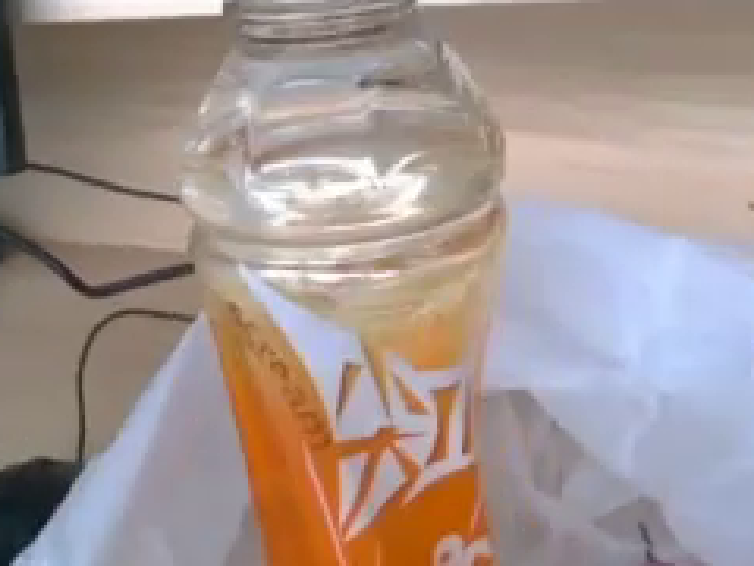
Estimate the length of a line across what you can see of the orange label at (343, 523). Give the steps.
Actual size ≈ 4.9 cm
Endpoints: (262, 530), (485, 513)
Apparent size = sqrt((485 - 262)^2 + (530 - 513)^2) = 224 px
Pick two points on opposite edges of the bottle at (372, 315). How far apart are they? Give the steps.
Actual size ≈ 5.4 cm
Endpoints: (211, 319), (487, 313)
Apparent size = sqrt((487 - 211)^2 + (319 - 313)^2) = 276 px
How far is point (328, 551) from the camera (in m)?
0.22
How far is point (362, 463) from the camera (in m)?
0.21
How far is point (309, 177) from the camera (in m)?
0.18
